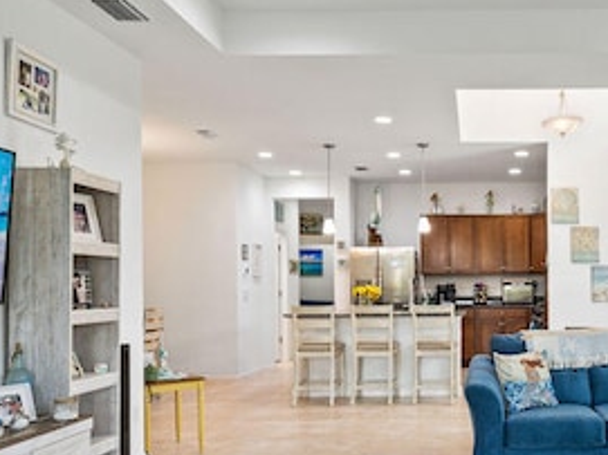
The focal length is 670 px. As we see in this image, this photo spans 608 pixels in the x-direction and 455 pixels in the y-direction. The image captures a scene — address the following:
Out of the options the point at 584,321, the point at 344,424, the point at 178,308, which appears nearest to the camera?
the point at 344,424

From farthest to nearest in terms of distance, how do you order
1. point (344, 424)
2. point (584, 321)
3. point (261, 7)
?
point (584, 321), point (344, 424), point (261, 7)

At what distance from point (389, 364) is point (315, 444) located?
1.89 m

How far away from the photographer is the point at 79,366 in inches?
158

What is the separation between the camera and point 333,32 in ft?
15.4

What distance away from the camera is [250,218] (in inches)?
384

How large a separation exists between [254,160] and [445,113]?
3467 millimetres

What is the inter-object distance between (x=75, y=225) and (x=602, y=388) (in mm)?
3274

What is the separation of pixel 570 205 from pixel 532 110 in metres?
1.22

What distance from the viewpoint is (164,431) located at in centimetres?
608

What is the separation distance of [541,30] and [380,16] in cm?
109

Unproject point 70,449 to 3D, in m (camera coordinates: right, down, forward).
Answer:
(-1.04, 1.04, 3.40)

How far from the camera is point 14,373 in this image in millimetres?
3518

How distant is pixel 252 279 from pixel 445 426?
473 centimetres

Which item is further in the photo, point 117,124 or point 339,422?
point 339,422

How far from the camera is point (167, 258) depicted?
9.40 metres

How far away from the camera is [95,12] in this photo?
13.9 ft

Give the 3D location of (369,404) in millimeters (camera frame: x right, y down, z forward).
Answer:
(673, 1808, 6745)

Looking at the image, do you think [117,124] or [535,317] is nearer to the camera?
[117,124]

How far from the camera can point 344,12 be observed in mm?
4658

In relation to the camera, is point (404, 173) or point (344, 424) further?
point (404, 173)

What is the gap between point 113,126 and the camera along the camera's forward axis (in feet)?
15.5

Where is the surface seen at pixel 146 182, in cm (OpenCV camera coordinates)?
(-194, -56, 960)
